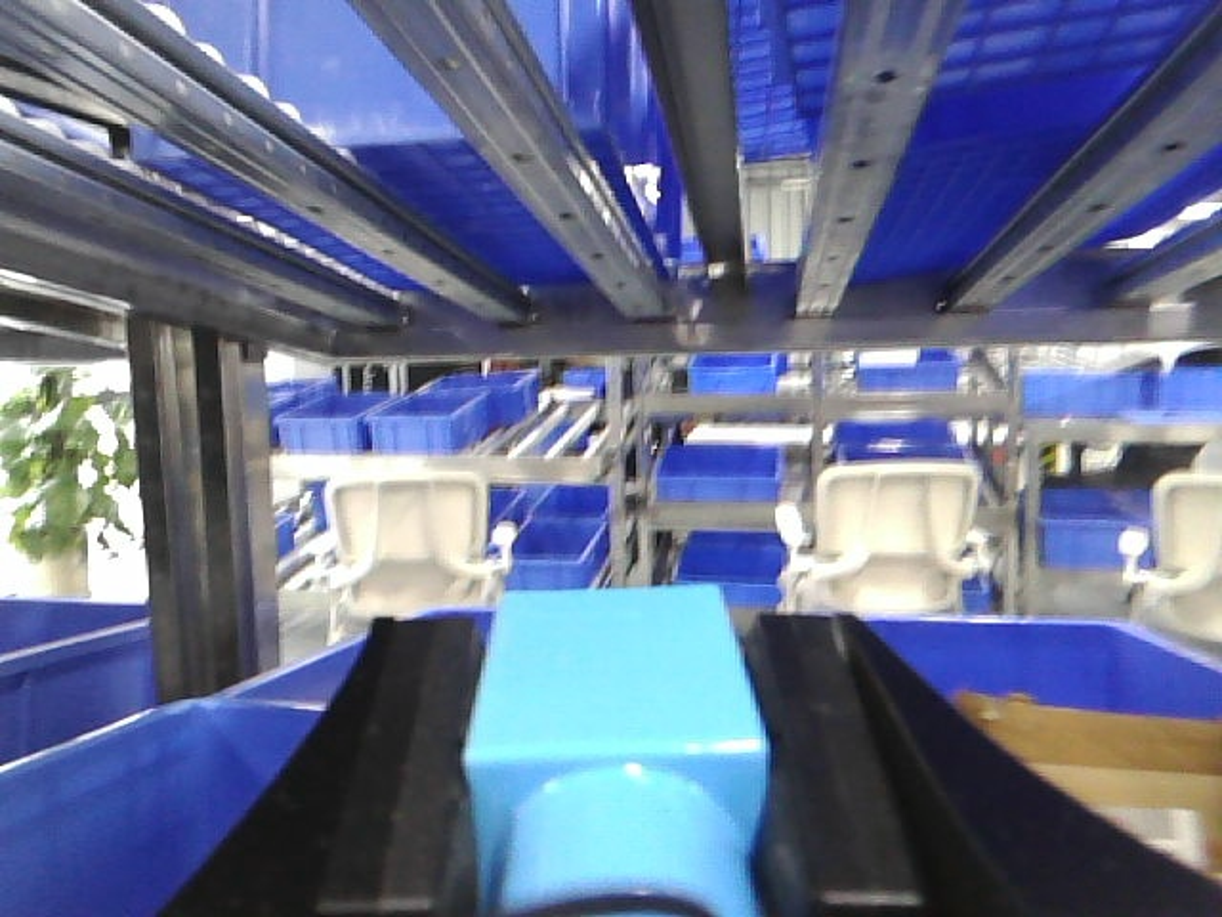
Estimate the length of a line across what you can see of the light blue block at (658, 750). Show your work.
Real size ≈ 2.7 cm
Endpoints: (466, 750), (766, 750)
Size in the image = 766 - 466 = 300 px
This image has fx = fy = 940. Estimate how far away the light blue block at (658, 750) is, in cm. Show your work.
Depth = focal length × real size / size in the image = 940 × 2.7 / 300 = 8.5 cm
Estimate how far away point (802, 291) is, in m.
0.800
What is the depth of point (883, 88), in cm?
39.0
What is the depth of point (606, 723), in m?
0.090
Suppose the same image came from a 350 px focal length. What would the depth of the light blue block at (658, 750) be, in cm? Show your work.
Depth = focal length × real size / size in the image = 350 × 2.7 / 300 = 3.2 cm
